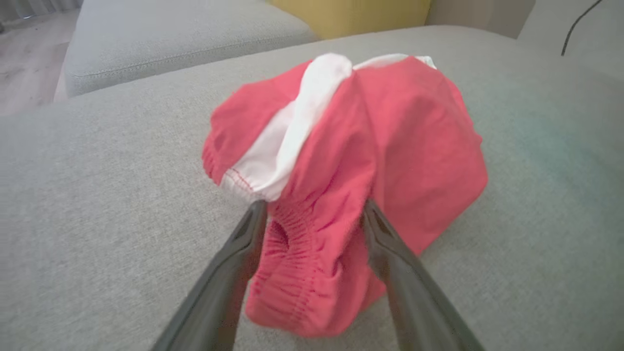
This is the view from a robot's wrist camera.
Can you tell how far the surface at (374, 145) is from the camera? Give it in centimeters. 11 cm
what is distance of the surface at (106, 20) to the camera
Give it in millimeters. 533 mm
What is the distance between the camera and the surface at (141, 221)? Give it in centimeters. 14 cm
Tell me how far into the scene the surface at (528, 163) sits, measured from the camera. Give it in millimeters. 195 mm
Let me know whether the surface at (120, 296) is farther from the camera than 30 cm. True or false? false
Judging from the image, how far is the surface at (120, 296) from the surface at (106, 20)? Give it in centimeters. 73 cm
